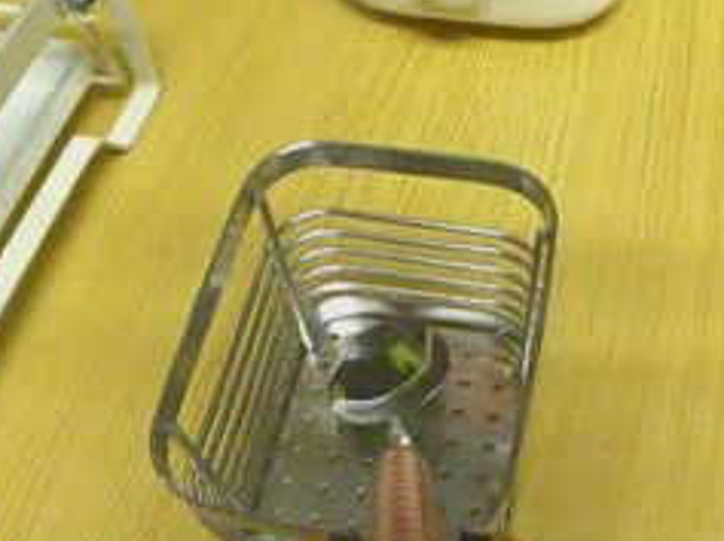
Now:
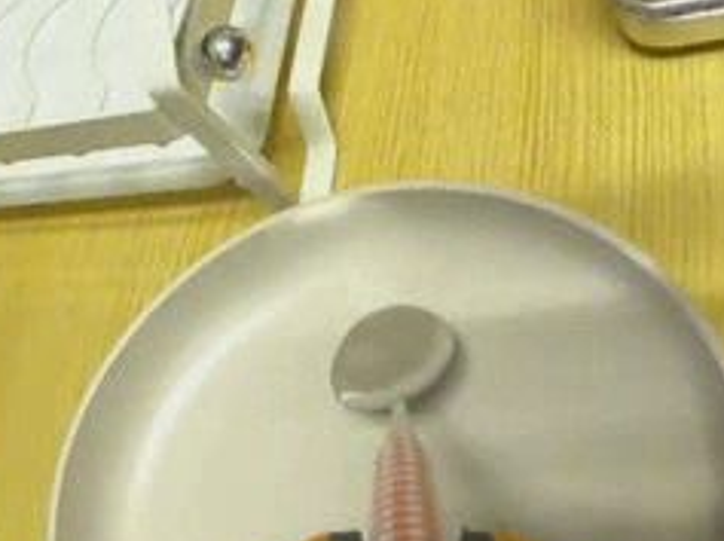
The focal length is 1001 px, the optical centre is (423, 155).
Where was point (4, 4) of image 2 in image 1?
out of view
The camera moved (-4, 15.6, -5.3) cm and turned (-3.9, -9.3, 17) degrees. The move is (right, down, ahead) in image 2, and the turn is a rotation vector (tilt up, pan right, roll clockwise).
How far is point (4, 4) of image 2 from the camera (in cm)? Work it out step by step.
Same point in image 1: out of view, so can't triangulate
Depth ≈ 46.8 cm
